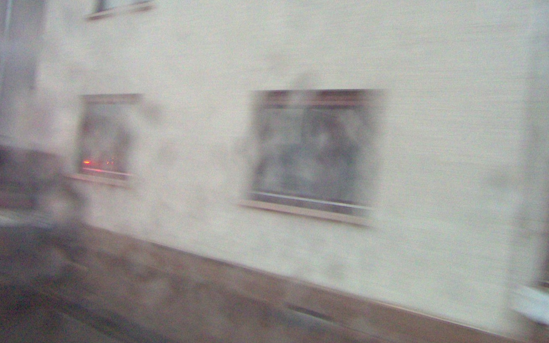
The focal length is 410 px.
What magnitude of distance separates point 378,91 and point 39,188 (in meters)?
3.40

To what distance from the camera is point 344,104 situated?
15.5ft

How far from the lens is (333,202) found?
4.80 m

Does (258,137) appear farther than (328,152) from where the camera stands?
Yes

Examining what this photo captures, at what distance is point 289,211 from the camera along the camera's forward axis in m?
4.84

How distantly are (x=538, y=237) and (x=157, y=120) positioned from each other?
4.87 m

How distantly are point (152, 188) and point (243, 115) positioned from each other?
1.83m

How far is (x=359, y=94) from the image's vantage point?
15.2 feet

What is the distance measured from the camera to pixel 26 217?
10.5ft

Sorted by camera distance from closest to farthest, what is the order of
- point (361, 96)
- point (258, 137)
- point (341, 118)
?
point (361, 96), point (341, 118), point (258, 137)

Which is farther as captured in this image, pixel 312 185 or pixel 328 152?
pixel 312 185

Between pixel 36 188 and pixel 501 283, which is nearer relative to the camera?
pixel 36 188

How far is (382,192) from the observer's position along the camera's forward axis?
4394 millimetres

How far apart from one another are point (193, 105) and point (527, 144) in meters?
3.93

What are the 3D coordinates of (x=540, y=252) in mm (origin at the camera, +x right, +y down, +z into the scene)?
(2314, 680, 3690)

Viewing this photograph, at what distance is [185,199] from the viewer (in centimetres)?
572

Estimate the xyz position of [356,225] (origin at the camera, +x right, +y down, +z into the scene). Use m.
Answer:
(0.87, 0.55, 4.44)

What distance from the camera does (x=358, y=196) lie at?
16.6 feet

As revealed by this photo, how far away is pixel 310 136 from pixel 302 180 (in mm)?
560

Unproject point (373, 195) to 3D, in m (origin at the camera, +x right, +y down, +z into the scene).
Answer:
(1.05, 0.25, 4.42)

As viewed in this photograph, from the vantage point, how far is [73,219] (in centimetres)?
356

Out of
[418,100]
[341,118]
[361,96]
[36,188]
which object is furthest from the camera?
[341,118]

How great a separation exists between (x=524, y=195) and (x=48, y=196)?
414 centimetres
